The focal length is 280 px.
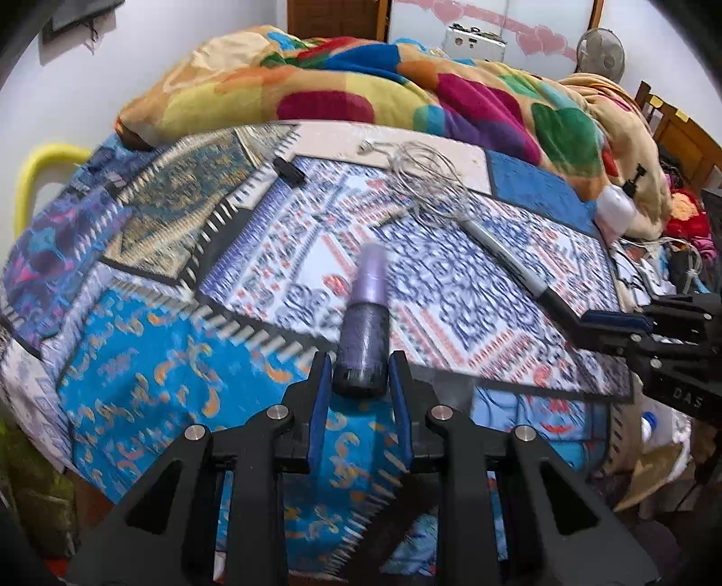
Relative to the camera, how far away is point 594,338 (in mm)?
127

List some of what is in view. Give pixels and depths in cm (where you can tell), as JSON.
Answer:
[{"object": "yellow hoop", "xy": [26, 176]}, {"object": "colourful blanket", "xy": [361, 90], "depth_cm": 31.3}, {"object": "marker", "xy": [510, 257], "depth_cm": 18.1}, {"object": "purple spray bottle", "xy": [364, 316], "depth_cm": 13.6}, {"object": "patterned patchwork cloth", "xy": [181, 361], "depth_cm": 13.2}]

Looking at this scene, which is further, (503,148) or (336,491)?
(503,148)

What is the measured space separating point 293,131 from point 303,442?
0.315 m

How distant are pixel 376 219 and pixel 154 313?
0.173 meters

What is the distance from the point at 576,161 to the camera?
30.5cm

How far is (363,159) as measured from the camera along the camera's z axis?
243mm

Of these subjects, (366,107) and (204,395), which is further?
(366,107)

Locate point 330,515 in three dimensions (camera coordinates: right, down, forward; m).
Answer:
(-0.016, 0.110, 0.102)

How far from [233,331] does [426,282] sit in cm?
12.0

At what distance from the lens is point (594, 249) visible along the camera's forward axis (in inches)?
8.02

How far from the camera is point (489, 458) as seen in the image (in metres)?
0.061

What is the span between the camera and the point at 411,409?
7.8 centimetres

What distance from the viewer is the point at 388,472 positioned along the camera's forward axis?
11.3cm

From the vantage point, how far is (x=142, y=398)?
4.68 inches

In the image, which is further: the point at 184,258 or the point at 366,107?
the point at 366,107

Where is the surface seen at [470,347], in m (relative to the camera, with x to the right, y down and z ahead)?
(0.062, 0.032, 0.148)

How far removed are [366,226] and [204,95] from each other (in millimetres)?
385
